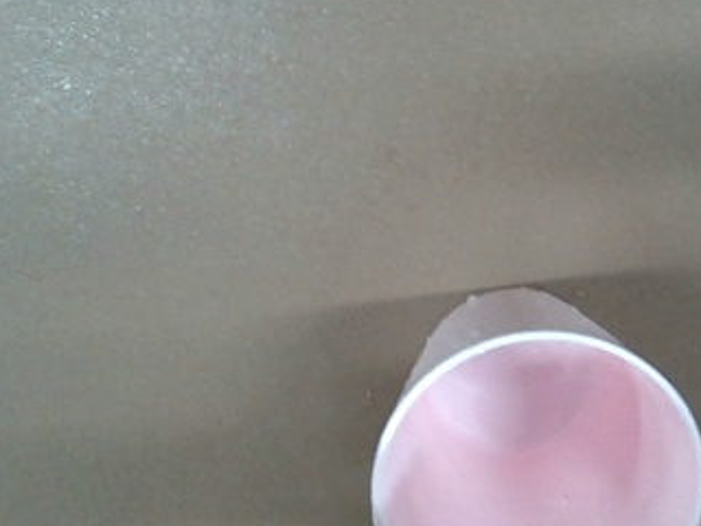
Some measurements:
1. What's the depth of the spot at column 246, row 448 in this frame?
about 28.3 cm
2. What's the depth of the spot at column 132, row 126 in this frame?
about 26.4 cm
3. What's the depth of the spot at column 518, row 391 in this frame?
about 26.4 cm
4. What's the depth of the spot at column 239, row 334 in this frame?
about 27.4 cm
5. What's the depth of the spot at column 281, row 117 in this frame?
about 25.8 cm
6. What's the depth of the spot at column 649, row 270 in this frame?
about 25.6 cm
